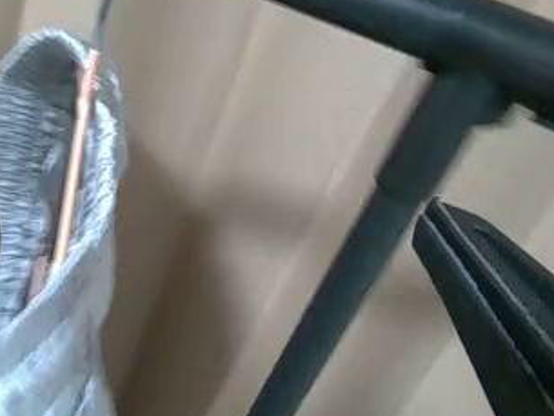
The spot at pixel 197,327 lies at roughly 558 mm from the camera.
The spot at pixel 158,293 has a depth from the camera of 544 mm.
Of the spot at pixel 262,324 and the spot at pixel 246,175, the one farther from the camera is the spot at pixel 262,324.
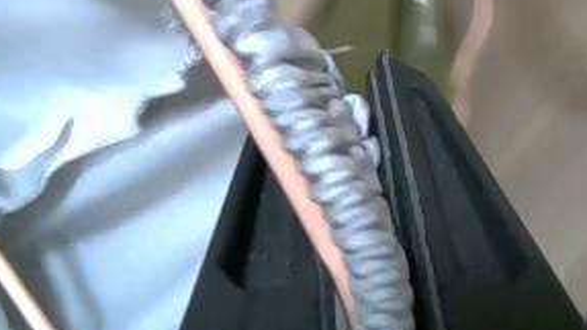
The spot at pixel 563,175 lies at roughly 685 mm from the camera.
The spot at pixel 557,91 has a depth from the camera of 640 mm.
Of the spot at pixel 555,5 and the spot at pixel 563,251, the one farther from the camera is the spot at pixel 563,251.
